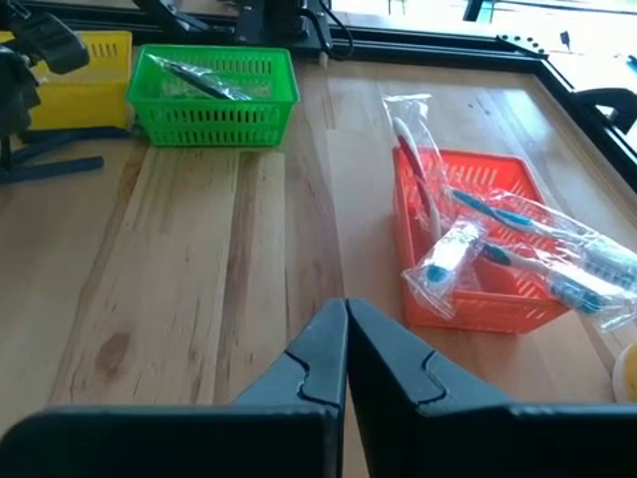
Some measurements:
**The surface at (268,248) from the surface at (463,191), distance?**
16.7 cm

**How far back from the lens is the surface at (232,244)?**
34.2 cm

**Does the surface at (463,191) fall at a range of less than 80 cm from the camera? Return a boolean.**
true

